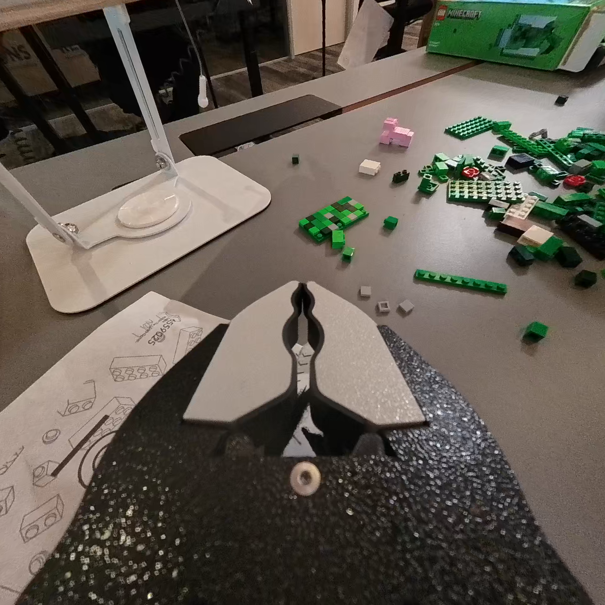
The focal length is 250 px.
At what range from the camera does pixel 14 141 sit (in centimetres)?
115.9

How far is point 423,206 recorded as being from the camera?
0.259 m

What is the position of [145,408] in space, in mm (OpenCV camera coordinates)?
(-41, 28, 66)

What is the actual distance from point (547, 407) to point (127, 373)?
0.252 meters

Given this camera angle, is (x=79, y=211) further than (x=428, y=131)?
No

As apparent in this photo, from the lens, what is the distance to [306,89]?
0.482 metres

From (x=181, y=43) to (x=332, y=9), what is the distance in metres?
3.407

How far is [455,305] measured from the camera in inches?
7.42

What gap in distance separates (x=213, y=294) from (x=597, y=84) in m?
0.669

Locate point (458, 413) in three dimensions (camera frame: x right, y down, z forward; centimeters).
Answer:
(4.0, 2.9, 6.6)

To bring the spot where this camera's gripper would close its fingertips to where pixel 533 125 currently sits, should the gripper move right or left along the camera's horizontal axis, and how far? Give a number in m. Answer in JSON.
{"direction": "right", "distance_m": 0.309}

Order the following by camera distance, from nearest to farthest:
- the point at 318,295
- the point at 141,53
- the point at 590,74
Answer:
1. the point at 318,295
2. the point at 590,74
3. the point at 141,53

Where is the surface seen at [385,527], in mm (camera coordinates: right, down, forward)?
(14, 39, 43)

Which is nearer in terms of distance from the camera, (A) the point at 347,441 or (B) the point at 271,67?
(A) the point at 347,441

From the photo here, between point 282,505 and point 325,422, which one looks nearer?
point 282,505

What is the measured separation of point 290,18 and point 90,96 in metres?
2.425

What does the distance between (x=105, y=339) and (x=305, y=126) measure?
391 mm

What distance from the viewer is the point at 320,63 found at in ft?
10.126

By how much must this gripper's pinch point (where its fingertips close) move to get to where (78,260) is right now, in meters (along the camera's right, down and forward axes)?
(-0.211, -0.030, 0.094)

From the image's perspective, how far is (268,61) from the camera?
10.745 ft

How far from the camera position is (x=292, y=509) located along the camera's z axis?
0.045 metres

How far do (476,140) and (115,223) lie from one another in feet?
1.452

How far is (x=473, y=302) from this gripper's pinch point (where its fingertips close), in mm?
134

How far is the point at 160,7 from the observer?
107.9 cm

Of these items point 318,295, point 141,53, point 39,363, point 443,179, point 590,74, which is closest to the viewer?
point 318,295

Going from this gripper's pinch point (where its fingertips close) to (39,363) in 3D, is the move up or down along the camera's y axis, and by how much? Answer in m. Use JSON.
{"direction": "down", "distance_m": 0.053}

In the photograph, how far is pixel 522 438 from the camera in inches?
5.39
